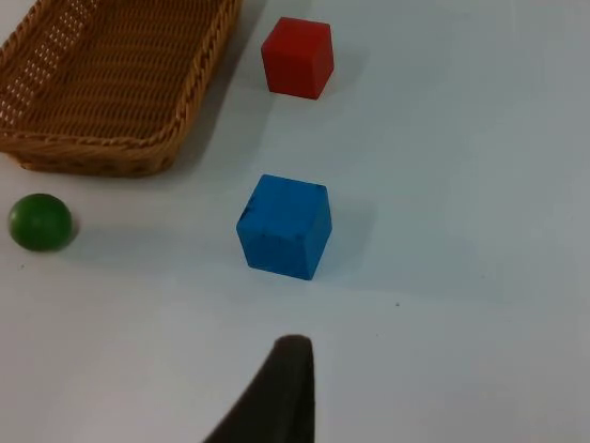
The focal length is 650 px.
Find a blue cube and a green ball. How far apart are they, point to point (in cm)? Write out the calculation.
Blue cube: pixel (285, 224), depth ≈ 42.9 cm
Green ball: pixel (41, 226), depth ≈ 47.0 cm
Difference in the image plane ≈ 17.8 cm
Depth difference = 47.0 − 42.9 = 4.1 cm
Distance = √(difference in the image plane² + depth difference²) = √(17.8² + 4.1²) = 18.3 cm
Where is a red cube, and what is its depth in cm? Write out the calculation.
Pixel: (297, 47)
Opposite edges: (291, 95), (303, 21)
Span in the image = √((303 − 291)² + (95 − 21)²) = 75 px
Actual span ≈ 6.5 cm
Depth = focal length × actual span / span in the image = 650 × 6.5 / 75 = 56.3 cm
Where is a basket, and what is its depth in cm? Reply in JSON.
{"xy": [108, 63], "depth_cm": 61.8}
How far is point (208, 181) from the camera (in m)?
0.529
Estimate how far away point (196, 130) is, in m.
0.569
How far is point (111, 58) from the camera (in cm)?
62.4
